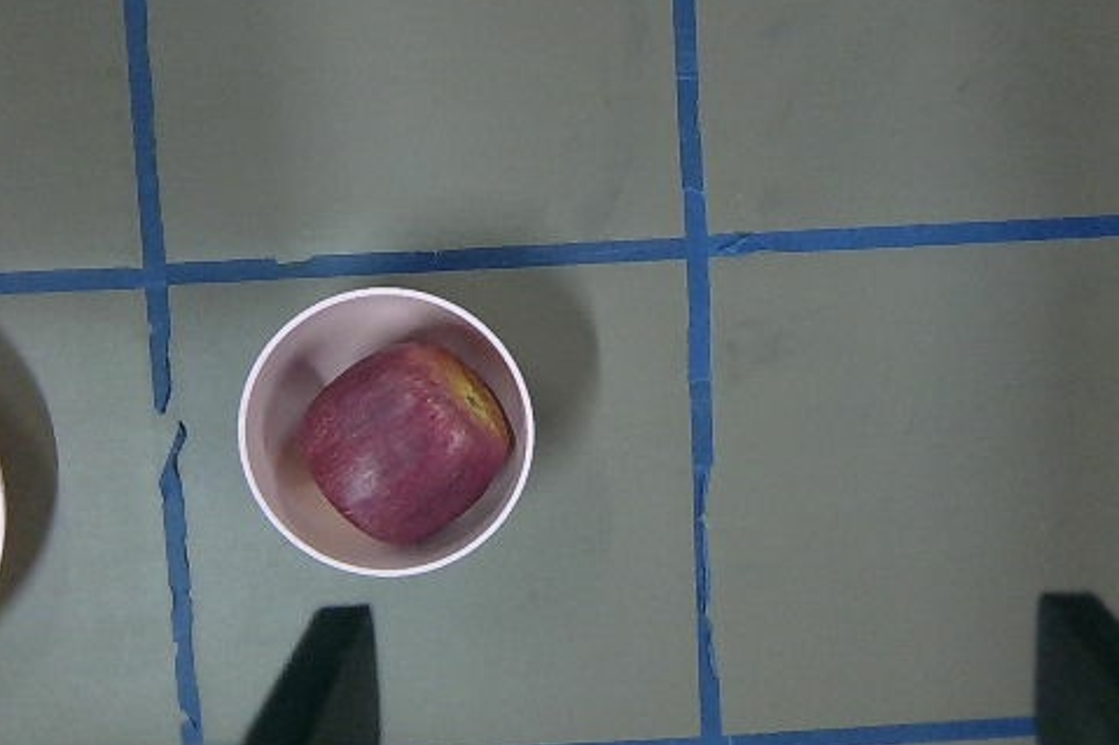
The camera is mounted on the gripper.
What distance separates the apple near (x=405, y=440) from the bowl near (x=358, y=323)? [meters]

~0.064 meters

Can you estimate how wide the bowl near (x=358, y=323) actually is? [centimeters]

~12.4 centimeters

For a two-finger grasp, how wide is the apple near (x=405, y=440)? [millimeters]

~79 millimeters

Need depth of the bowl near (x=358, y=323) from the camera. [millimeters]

~487 millimeters

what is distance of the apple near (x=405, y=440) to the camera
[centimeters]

~45.3 centimeters

